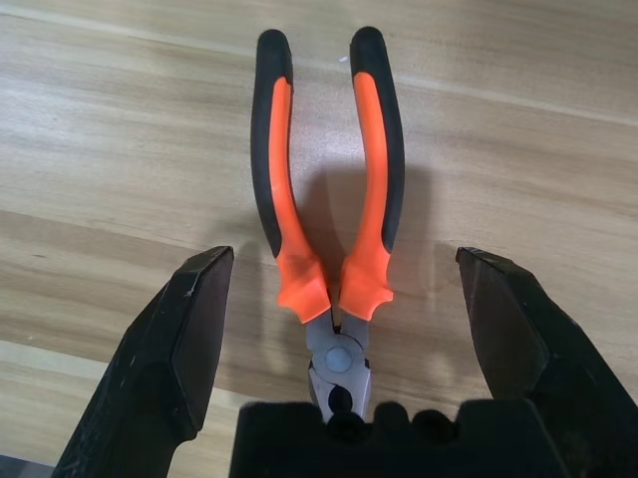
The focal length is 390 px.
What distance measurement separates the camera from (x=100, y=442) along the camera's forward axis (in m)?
0.062

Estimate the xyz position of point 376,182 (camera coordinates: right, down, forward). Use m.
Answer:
(0.021, -0.019, 0.137)

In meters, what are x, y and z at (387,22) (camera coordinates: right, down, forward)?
(0.026, -0.079, 0.145)

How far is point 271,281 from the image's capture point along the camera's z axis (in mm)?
158

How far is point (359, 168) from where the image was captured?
151 millimetres

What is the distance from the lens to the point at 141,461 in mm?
70

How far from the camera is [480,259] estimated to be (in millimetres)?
116

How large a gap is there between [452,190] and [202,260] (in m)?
0.093

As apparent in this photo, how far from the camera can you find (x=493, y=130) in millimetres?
144

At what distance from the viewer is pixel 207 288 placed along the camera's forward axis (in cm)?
10.4

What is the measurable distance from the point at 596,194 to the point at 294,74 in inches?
4.72

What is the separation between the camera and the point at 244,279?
159 mm

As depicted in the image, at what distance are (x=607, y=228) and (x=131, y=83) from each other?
0.624 ft

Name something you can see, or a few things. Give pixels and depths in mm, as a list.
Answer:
- pliers [374,189]: 138 mm

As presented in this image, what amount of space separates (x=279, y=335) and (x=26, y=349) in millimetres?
112
